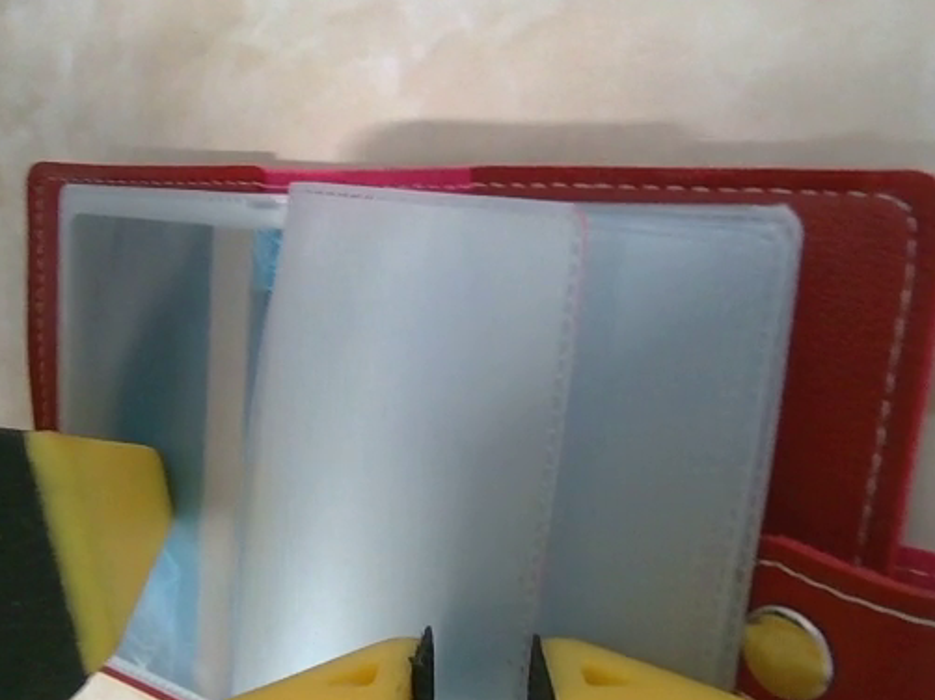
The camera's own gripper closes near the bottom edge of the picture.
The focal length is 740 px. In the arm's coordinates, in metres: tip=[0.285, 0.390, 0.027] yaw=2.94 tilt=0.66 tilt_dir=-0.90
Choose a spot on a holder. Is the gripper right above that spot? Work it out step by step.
Holder: pixel (850, 352)
Going straight down, the gripper lands at: (515, 649)
Error right in the image ~ 0.041 m
Error up in the image ~ 0.041 m
Image right, in the arm's axes = (cos(yaw), sin(yaw)) = (cos(2.94), sin(2.94)) = (-0.980, 0.200)
Image up, in the arm's axes = (-sin(yaw), cos(yaw)) = (-0.200, -0.980)
Move = error right * image right + error up * image up = 0.041 * (-0.980, 0.200) + 0.041 * (-0.200, -0.980) = (-0.048, -0.032) m
Target = tip + move = (0.285, 0.390) + (-0.048, -0.032) = (0.237, 0.358) m
Length of the move = sqrt((-0.048)**2 + (-0.032)**2) = 0.058 m
Lined up (within 0.02 m)? 0.058 >= 0.02, so no
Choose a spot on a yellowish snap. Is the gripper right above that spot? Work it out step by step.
Yellowish snap: pixel (777, 650)
Going straight down, the gripper lands at: (515, 649)
Error right in the image ~ 0.034 m
Error up in the image ~ 0.006 m
Image right, in the arm's axes = (cos(yaw), sin(yaw)) = (cos(2.94), sin(2.94)) = (-0.980, 0.200)
Image up, in the arm's axes = (-sin(yaw), cos(yaw)) = (-0.200, -0.980)
Move = error right * image right + error up * image up = 0.034 * (-0.980, 0.200) + 0.006 * (-0.200, -0.980) = (-0.035, 0.001) m
Target = tip + move = (0.285, 0.390) + (-0.035, 0.001) = (0.250, 0.391) m
Length of the move = sqrt((-0.035)**2 + 0.001**2) = 0.035 m
Lined up (within 0.02 m)? 0.035 >= 0.02, so no
